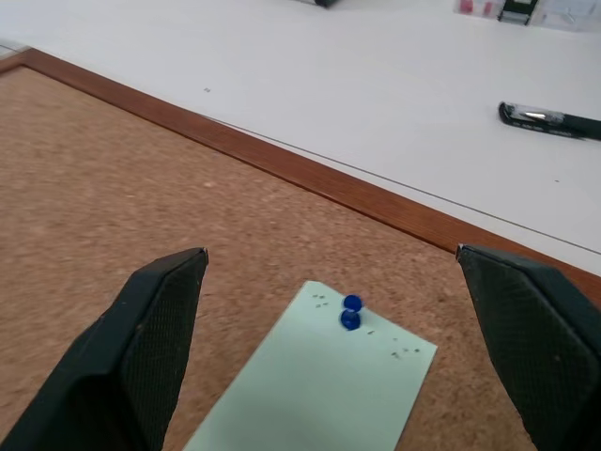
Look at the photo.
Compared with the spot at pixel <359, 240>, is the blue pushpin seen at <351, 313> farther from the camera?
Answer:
no
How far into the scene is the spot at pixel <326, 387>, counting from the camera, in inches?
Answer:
4.5 in or so.
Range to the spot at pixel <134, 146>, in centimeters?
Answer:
About 19.3 cm.
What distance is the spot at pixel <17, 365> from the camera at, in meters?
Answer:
I'd say 0.118 m.
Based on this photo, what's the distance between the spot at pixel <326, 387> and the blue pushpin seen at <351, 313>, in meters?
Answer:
Close to 0.026 m.
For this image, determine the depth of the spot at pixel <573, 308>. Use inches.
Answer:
2.5 in or so.
